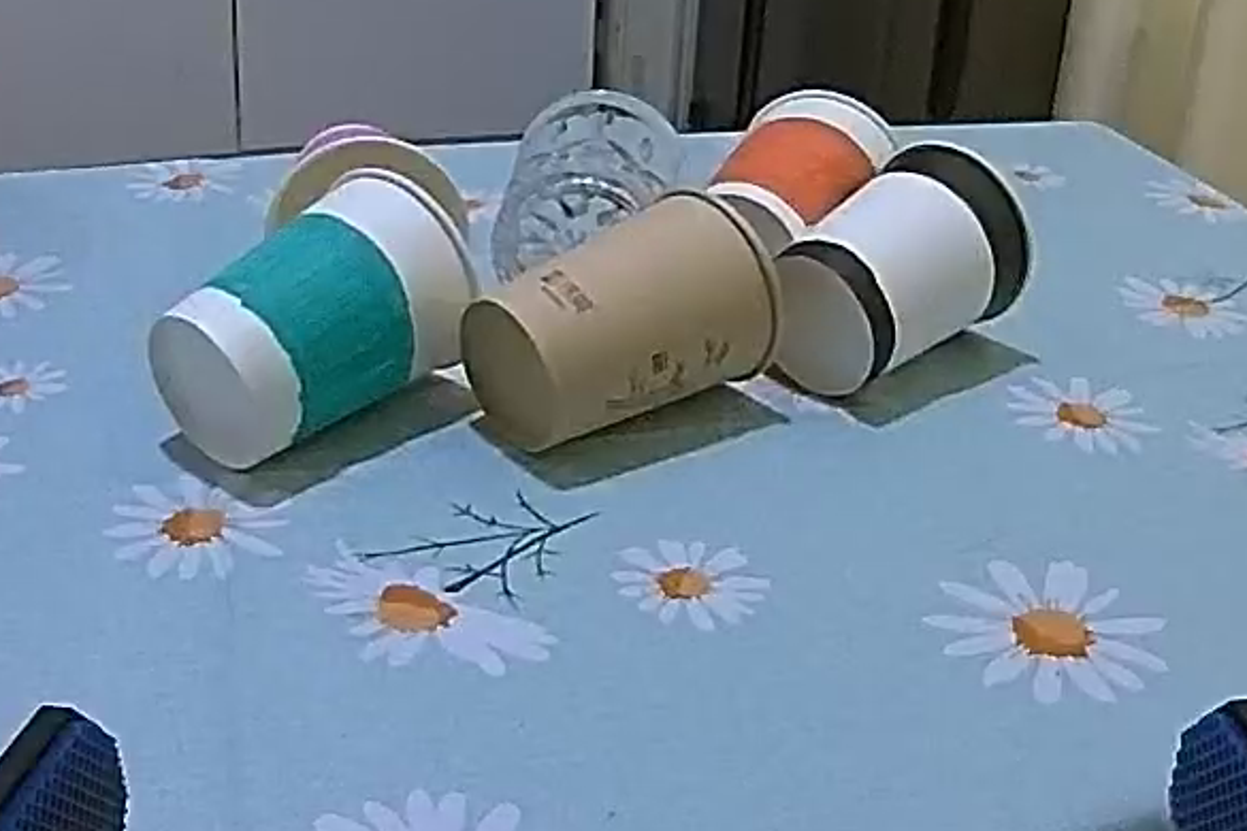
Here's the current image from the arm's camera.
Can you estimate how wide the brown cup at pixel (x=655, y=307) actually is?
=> Around 56 millimeters
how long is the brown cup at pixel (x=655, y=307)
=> Around 103 millimeters
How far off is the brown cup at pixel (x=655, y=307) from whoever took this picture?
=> Around 408 millimeters
